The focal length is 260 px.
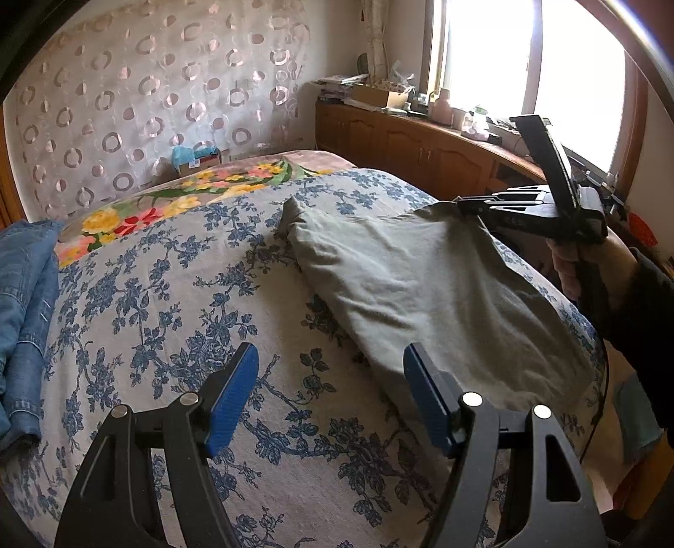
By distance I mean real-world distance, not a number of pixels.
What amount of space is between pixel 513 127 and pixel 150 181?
2373 mm

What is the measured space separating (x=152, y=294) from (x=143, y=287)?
1.7 centimetres

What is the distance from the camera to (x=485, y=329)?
0.585 ft

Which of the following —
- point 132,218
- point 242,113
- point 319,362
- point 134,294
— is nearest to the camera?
point 319,362

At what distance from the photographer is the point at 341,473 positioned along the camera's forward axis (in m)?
0.115

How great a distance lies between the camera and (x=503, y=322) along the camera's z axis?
7.18 inches

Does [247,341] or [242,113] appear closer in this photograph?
[247,341]

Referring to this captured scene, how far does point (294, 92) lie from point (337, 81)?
33.5cm

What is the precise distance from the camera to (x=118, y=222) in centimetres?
71.3

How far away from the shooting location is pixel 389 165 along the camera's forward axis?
58.37 inches

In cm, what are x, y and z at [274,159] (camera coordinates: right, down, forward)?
(-27.4, -63.0, 118.0)

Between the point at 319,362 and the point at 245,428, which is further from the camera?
the point at 319,362

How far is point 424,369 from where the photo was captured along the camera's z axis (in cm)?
9.0

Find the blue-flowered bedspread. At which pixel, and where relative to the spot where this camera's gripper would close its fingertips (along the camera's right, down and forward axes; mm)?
(177, 304), offset (-127, -19, 61)

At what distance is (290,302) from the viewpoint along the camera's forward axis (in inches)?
7.88

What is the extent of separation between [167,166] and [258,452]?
1917 mm

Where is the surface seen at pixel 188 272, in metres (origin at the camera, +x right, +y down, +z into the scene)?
(-0.131, -0.013, 0.218)

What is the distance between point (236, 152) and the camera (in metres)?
1.626
